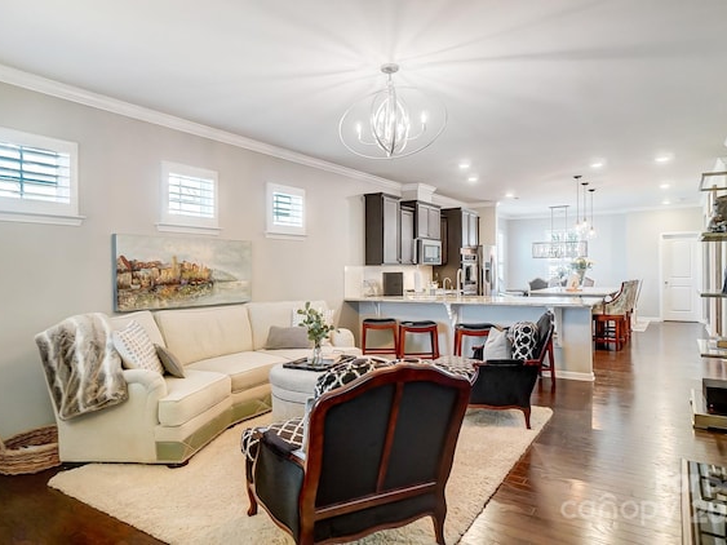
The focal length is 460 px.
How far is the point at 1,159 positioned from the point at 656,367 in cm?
730

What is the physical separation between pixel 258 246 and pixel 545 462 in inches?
146

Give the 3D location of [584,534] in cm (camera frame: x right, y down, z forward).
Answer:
(110, 130, 228)

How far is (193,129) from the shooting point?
467cm

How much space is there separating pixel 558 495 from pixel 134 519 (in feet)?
7.72

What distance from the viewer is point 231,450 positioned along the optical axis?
11.3 feet

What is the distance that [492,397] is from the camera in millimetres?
3841

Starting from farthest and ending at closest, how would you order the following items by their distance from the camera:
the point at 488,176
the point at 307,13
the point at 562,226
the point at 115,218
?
the point at 562,226
the point at 488,176
the point at 115,218
the point at 307,13

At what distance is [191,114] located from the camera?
4373mm

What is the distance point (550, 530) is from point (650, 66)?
317 centimetres

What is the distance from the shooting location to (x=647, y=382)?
5.25 meters

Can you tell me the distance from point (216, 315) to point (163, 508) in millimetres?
2269

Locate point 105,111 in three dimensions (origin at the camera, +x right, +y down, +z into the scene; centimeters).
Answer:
(-218, -136, 399)

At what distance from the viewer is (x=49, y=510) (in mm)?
2636

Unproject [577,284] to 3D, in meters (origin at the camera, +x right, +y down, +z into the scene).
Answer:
(4.19, 0.24, 8.96)

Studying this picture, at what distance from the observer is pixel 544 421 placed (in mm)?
3940

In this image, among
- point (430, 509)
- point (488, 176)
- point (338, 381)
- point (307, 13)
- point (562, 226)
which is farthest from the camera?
point (562, 226)

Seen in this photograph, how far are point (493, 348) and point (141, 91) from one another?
3.64 m

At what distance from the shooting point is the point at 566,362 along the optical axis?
5.48 m

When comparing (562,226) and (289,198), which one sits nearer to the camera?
(289,198)

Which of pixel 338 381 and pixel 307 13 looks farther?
pixel 307 13

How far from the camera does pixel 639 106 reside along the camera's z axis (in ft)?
13.5

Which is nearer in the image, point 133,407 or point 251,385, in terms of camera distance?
point 133,407
